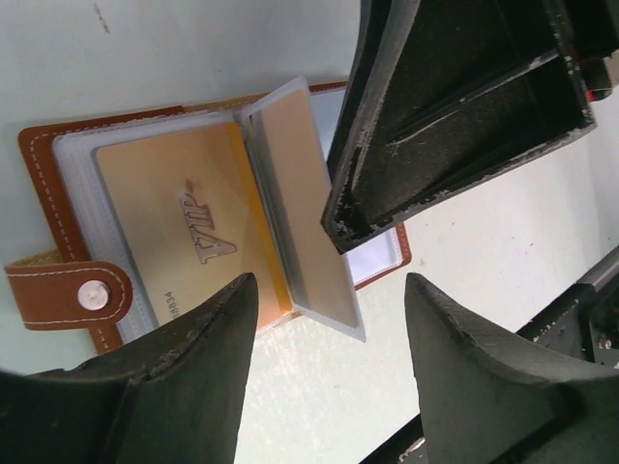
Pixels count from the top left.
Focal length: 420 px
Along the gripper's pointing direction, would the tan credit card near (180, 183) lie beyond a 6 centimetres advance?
no
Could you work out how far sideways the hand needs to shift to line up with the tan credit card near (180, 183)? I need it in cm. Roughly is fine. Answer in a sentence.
In the left-right direction, the tan credit card near (180, 183) is displaced from the claw by 6 centimetres left.
